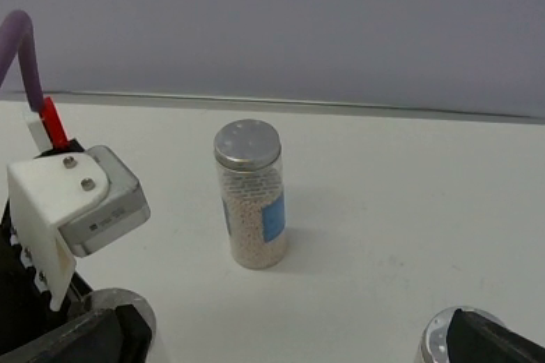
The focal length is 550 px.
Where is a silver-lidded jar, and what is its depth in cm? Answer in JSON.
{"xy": [246, 144], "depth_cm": 46.6}
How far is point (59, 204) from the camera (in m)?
0.234
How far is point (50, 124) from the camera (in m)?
0.252
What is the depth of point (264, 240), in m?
0.532
